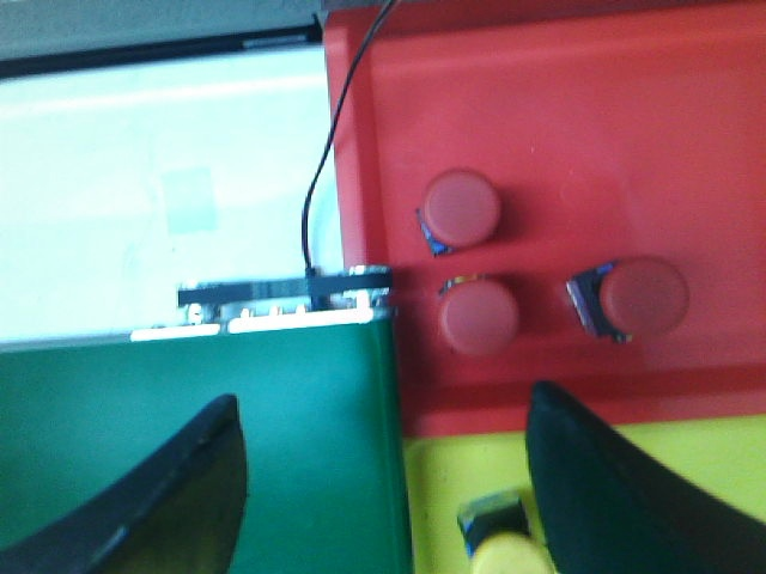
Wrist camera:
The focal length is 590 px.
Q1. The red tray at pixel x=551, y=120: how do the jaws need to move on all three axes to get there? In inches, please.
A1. right 3.8 in; up 1.3 in; forward 10.3 in

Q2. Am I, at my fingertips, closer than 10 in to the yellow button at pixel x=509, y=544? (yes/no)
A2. yes

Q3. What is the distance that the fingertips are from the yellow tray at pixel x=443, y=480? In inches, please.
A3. about 9.7 in

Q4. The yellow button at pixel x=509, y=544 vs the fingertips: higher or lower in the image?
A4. lower

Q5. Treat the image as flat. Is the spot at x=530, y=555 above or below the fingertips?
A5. below

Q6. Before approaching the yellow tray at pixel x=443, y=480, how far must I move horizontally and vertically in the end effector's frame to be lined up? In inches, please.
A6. right 1.3 in; down 6.4 in

